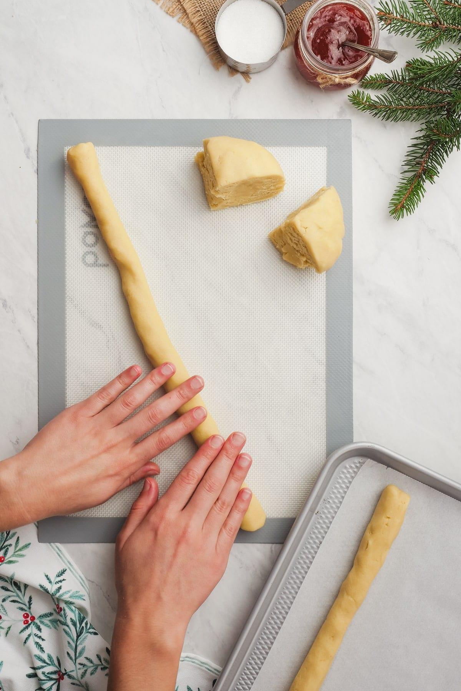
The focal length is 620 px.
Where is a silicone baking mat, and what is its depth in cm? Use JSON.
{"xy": [201, 300], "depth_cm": 60.1}
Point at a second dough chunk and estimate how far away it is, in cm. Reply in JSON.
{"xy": [237, 172], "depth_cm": 54.8}
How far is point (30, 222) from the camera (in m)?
0.601
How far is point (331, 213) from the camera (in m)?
0.561
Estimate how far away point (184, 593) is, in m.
0.561
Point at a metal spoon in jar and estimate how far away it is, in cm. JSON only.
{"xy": [374, 51], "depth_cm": 54.1}
